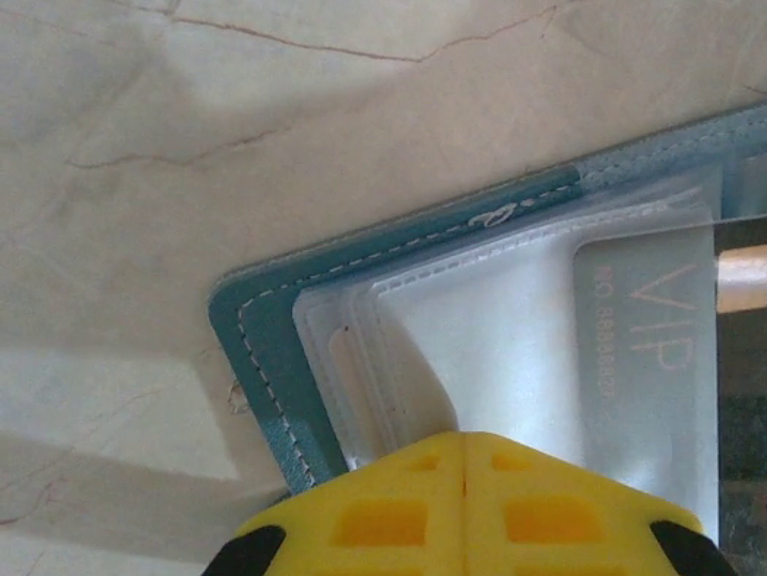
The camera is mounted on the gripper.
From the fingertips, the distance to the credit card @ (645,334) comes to 36 mm.
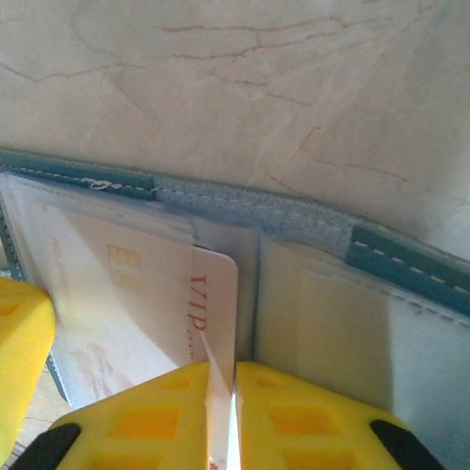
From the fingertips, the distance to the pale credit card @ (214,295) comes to 26 mm.
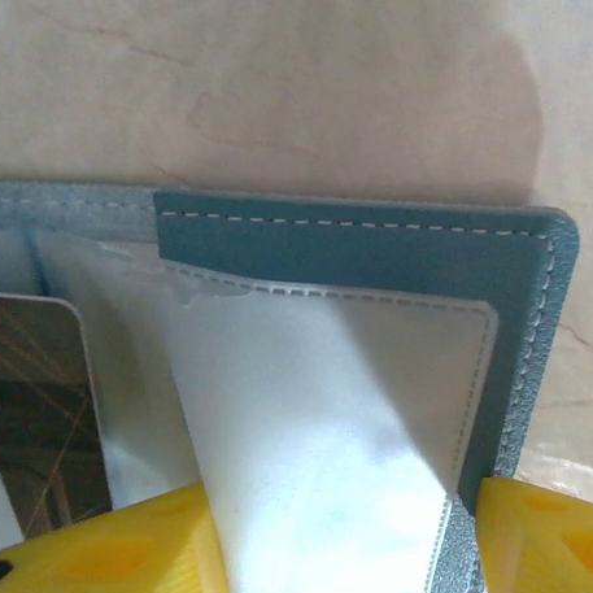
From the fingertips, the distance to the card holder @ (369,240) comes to 49 mm.
